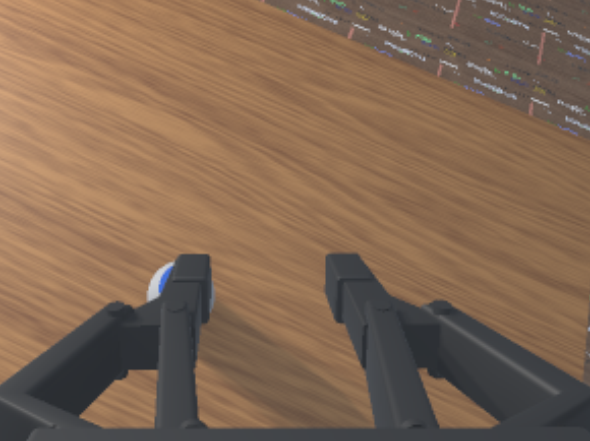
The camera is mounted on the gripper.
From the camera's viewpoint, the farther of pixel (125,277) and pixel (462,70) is pixel (462,70).
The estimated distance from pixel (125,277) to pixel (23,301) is 90 mm.
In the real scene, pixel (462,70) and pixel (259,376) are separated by 1560 mm, point to point.
